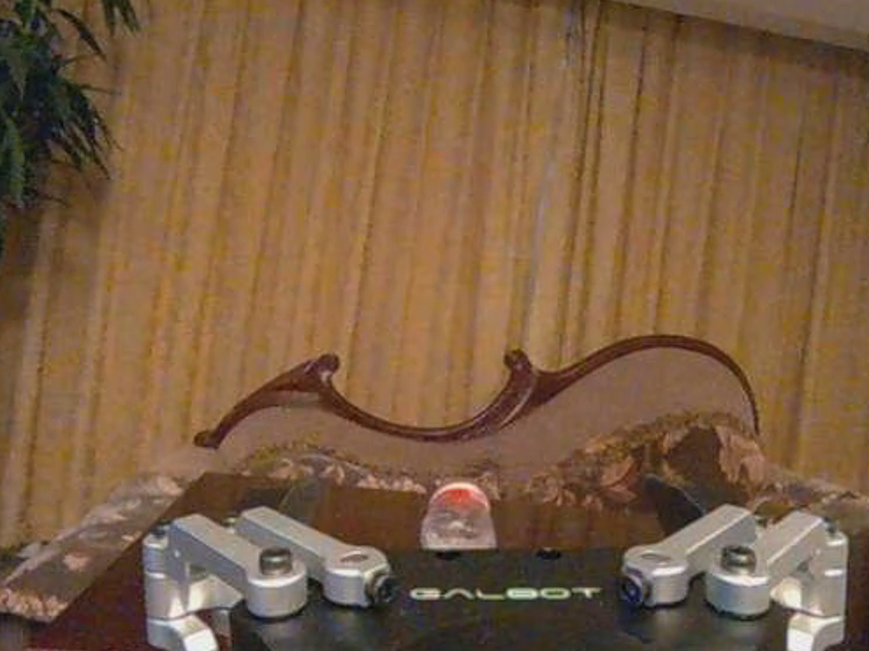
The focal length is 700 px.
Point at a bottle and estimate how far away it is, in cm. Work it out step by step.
Location: (458, 514)
Endpoints: (426, 515), (489, 515)
Size in the image = 489 - 426 = 63 px
Actual size ≈ 5.8 cm
Distance from the camera = focal length × actual size / size in the image = 700 × 5.8 / 63 = 64.4 cm
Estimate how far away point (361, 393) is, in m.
2.549
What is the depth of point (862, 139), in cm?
283.9
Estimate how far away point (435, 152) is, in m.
2.566
